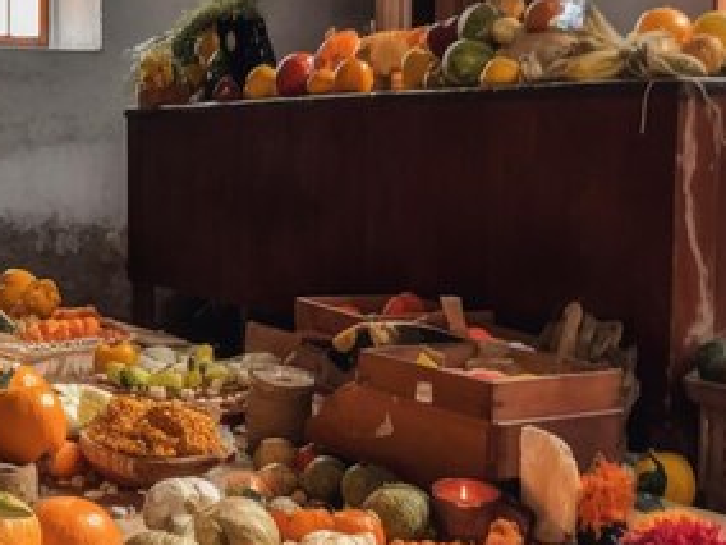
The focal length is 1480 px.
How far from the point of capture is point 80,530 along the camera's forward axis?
62.9 inches

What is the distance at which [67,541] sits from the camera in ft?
5.20

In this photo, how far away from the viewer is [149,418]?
7.10 feet

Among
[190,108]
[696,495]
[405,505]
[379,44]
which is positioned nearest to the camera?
[405,505]

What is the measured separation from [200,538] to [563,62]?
1928 mm

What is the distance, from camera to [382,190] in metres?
3.94

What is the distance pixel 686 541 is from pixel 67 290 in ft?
20.4

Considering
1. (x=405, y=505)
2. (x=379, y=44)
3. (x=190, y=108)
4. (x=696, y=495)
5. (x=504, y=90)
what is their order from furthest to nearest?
(x=190, y=108), (x=379, y=44), (x=504, y=90), (x=696, y=495), (x=405, y=505)

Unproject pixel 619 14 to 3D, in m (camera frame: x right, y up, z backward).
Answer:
(1.30, 1.31, -7.83)

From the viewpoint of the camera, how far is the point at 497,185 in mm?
3445

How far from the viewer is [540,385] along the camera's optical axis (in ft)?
6.77

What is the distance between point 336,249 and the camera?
4.24 m

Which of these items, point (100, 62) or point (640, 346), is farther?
point (100, 62)

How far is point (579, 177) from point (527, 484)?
134 centimetres

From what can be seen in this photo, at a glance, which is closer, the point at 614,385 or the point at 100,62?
the point at 614,385

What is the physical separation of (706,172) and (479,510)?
1.30 metres

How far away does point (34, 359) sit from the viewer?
3240 millimetres

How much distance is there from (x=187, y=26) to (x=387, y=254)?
1.88 metres

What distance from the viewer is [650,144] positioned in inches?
118

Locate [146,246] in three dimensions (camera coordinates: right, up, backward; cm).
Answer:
(-84, 10, -572)

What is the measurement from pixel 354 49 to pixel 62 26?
136 inches

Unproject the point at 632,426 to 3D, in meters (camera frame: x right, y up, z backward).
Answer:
(0.52, -0.30, -2.97)

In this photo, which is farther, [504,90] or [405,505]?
[504,90]
